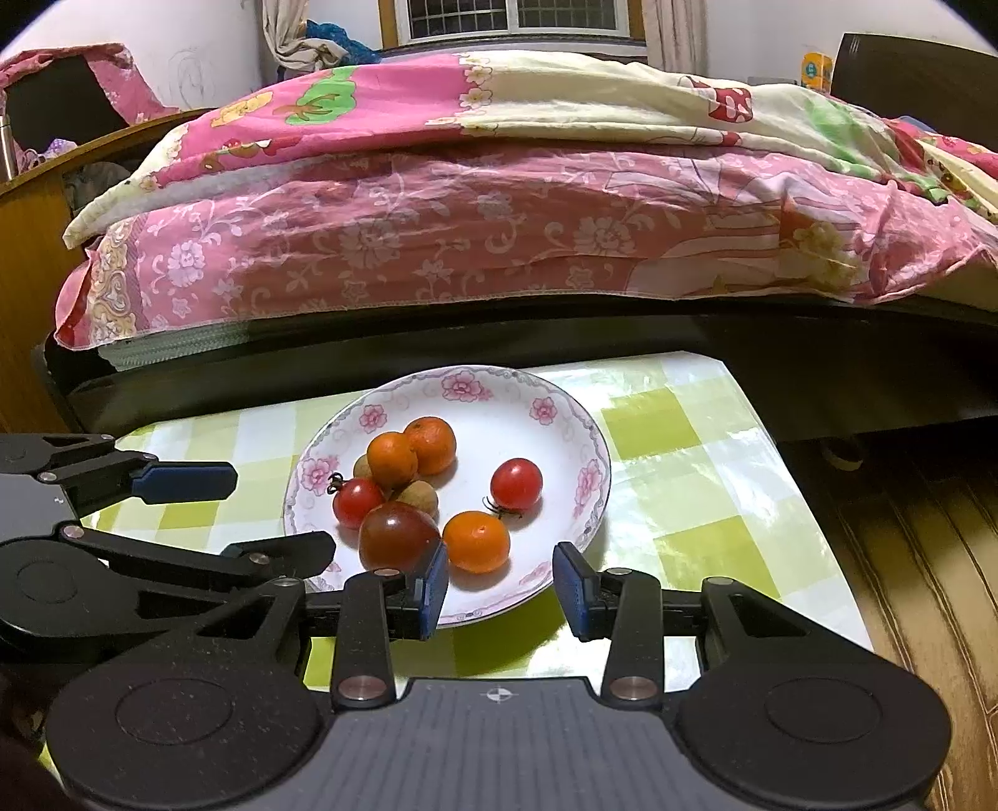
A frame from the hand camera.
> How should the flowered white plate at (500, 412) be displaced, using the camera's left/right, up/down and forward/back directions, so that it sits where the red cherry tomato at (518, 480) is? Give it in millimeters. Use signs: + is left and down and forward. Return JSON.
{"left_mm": -9, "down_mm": 39, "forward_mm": -58}
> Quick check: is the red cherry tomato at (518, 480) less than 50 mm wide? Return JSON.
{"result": true}
